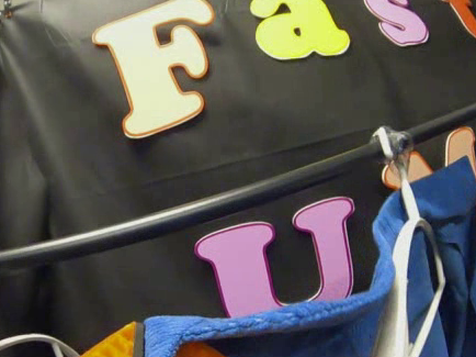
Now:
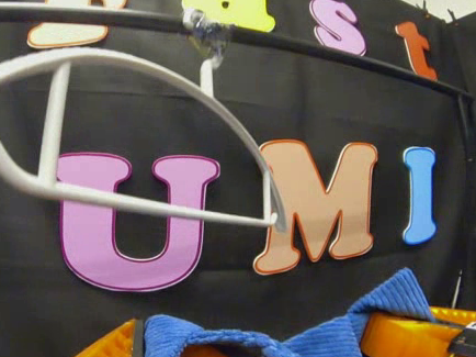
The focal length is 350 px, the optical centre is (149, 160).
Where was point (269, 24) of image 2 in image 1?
[344, 39]
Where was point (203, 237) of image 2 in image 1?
[352, 267]
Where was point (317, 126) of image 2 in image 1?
[418, 127]
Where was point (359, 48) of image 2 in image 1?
[422, 31]
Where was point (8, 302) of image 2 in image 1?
out of view
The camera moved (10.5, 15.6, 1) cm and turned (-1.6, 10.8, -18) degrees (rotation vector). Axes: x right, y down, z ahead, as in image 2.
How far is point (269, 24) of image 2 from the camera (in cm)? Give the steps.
Match in image 1: (344, 39)
Lens distortion: too large to triangulate
Depth ≈ 72.3 cm
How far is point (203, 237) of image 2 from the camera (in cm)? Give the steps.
Match in image 1: (352, 267)
Lens distortion: too large to triangulate
Depth ≈ 62.2 cm
